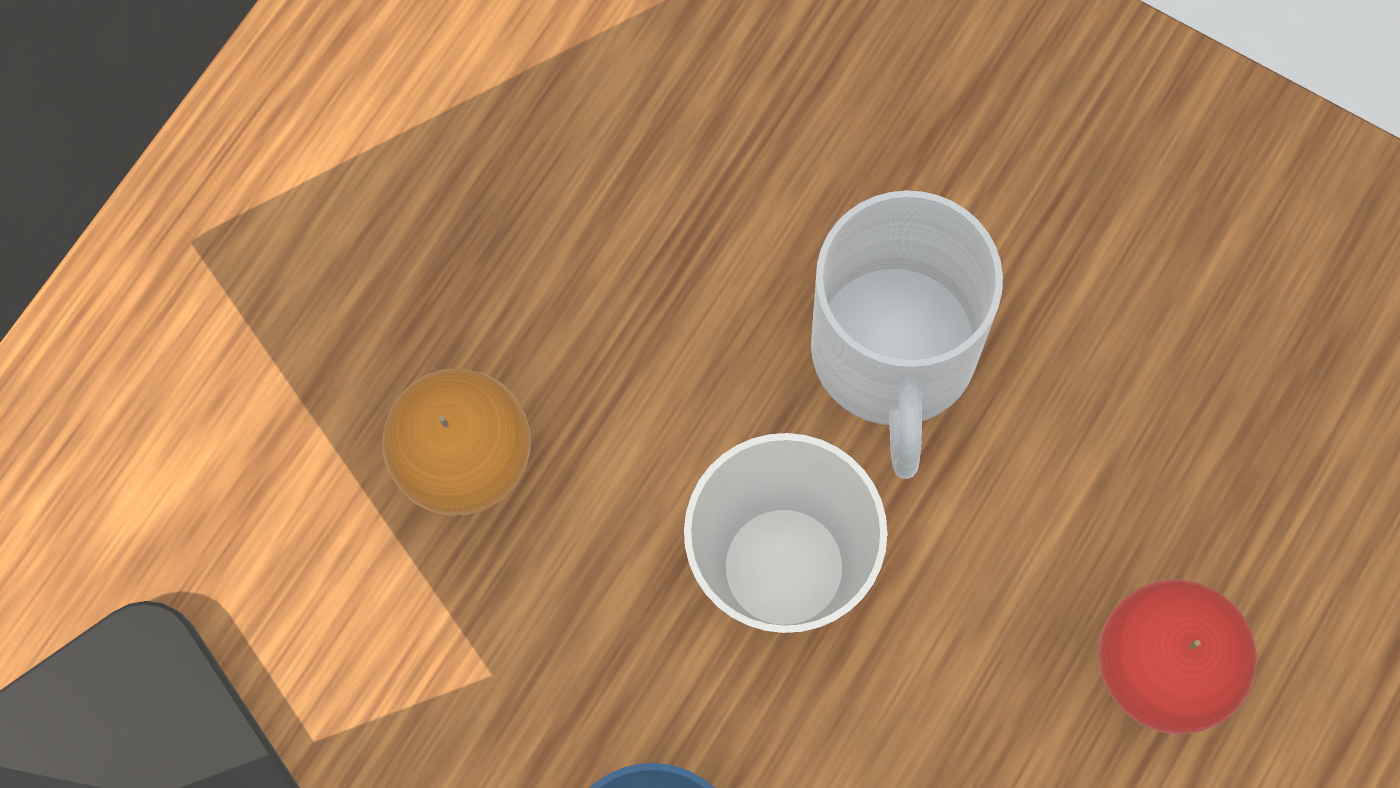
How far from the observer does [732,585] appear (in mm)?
864

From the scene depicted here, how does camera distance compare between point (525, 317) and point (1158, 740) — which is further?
point (525, 317)

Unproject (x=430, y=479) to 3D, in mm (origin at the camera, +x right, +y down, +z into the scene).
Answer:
(-118, 38, 831)

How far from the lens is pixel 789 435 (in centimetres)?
79.9

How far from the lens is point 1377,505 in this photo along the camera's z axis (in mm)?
868

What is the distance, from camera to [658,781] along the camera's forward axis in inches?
32.67

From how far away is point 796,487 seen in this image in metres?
0.85

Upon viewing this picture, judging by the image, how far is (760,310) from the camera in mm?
903

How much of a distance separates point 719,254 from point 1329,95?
1.22m

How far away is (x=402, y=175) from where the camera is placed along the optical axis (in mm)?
928

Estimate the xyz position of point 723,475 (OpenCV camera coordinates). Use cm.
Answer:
(1.0, 3.5, 80.7)

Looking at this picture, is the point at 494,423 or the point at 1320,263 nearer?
the point at 494,423

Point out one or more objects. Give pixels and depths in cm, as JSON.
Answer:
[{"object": "mug", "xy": [903, 307], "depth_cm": 89.7}]

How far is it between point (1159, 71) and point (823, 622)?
0.34 m

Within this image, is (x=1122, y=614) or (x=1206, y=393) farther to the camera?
(x=1206, y=393)

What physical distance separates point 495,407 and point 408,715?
0.481 feet

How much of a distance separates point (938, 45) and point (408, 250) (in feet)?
0.92

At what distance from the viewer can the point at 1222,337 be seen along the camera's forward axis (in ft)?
2.93
